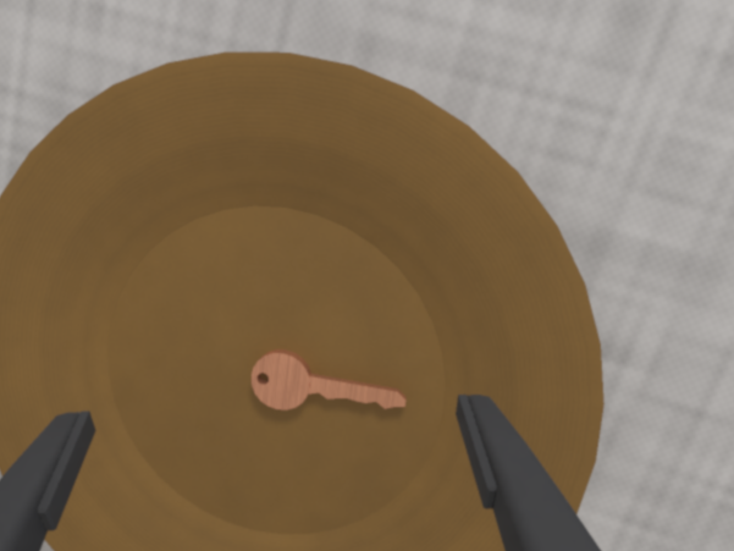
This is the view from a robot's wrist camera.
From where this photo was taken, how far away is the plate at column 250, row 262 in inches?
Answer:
7.2 inches
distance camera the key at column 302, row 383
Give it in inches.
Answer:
7.3 inches
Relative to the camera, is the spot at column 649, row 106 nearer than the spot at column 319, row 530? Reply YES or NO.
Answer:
YES
